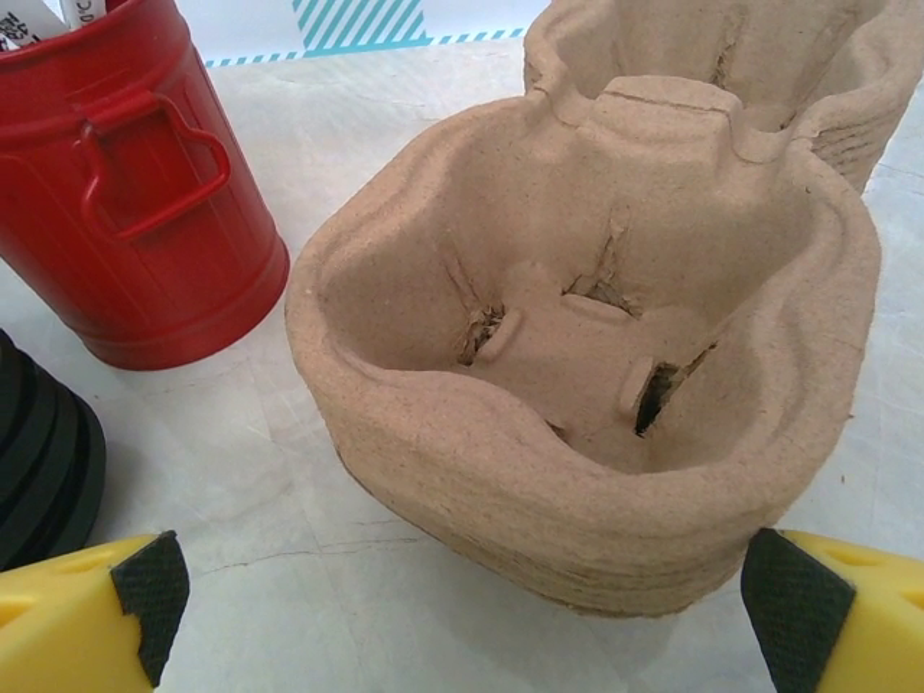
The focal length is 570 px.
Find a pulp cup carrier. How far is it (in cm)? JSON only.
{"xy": [607, 361], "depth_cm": 14.2}
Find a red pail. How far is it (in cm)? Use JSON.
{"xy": [130, 217], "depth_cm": 16.9}
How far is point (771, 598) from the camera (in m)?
0.085
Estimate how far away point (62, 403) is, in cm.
16.5
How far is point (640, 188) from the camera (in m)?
0.135
